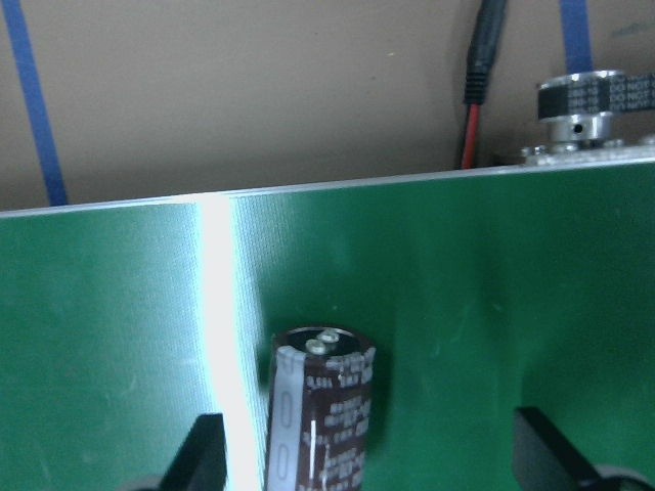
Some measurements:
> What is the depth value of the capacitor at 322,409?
around 5 inches
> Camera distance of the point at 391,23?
around 8 inches
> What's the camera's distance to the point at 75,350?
around 7 inches
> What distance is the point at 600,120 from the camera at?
around 6 inches
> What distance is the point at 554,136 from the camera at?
around 6 inches
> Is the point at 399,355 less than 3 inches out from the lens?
no
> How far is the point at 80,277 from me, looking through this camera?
around 7 inches
